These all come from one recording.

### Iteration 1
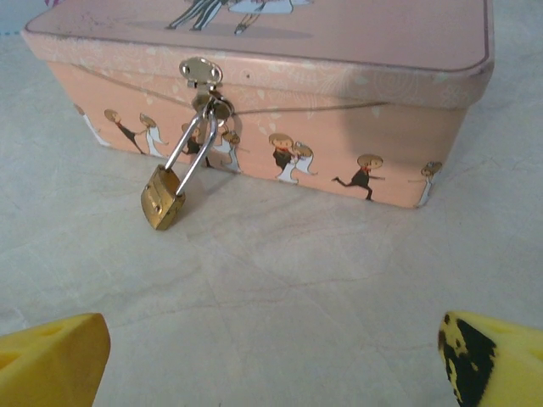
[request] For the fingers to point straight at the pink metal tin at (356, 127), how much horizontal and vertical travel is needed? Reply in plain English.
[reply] To point right at the pink metal tin at (356, 127), I need to shift 40 millimeters right and 36 millimeters up.
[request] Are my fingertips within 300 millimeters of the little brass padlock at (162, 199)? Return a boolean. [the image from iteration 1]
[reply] True

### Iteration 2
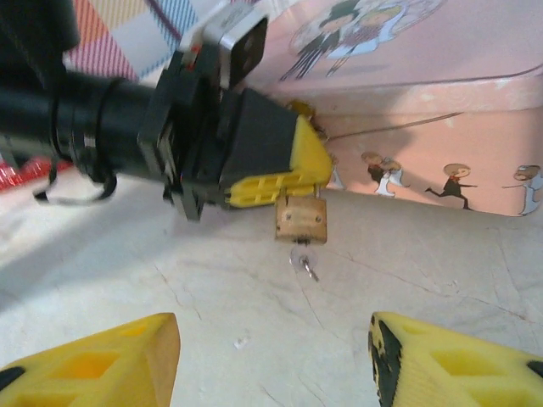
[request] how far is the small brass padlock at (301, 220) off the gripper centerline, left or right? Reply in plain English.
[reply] The horizontal offset in the image from the tool tip to the small brass padlock at (301, 220) is 17 millimeters right.

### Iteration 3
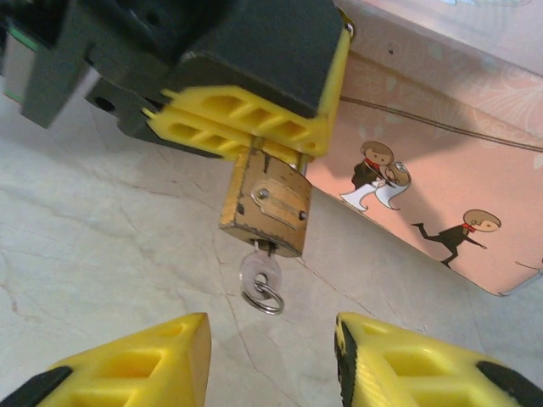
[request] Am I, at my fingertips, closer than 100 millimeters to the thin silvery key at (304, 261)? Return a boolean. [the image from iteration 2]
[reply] False

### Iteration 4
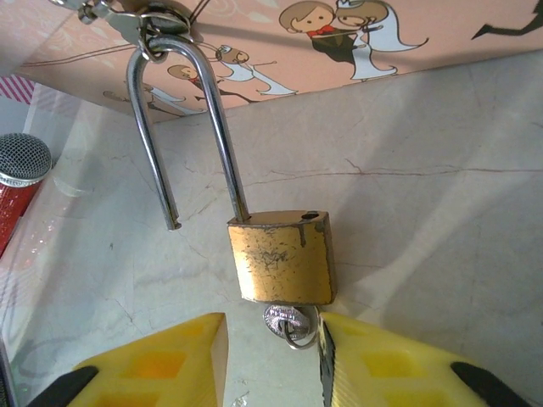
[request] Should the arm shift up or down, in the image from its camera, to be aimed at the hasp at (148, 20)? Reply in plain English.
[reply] Judging by the wrist camera, the tool tip reaches alignment with the hasp at (148, 20) by moving up.

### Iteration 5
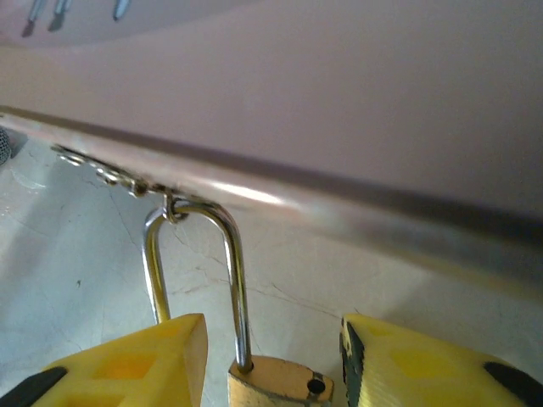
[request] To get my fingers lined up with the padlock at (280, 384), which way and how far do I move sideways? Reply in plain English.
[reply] Lining my fingers up with the padlock at (280, 384) takes a sideways move of 2 millimeters right.

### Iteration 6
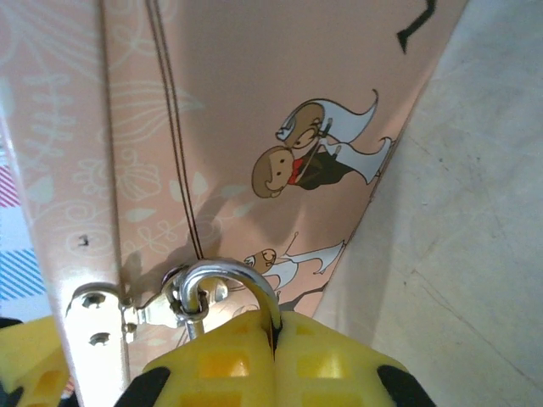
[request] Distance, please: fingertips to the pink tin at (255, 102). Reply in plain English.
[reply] The Euclidean distance from the gripper fingertips to the pink tin at (255, 102) is 62 millimeters.
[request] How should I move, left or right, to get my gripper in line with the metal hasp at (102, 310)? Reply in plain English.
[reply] From the hand's current position, the metal hasp at (102, 310) is to the left.
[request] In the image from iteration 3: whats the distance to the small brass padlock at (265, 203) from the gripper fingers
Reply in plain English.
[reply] The distance from the fingertips to the small brass padlock at (265, 203) is 36 millimeters.
